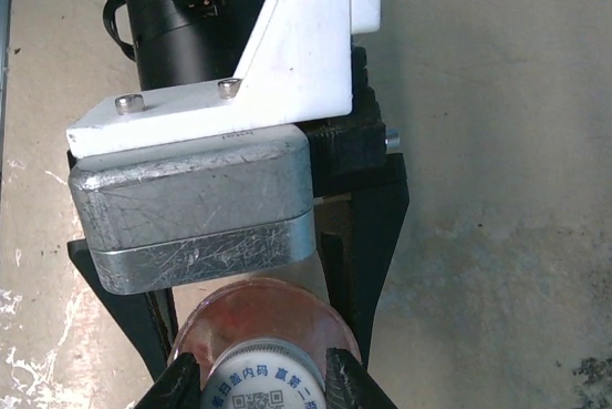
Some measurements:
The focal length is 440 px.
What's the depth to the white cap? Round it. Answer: 4 in.
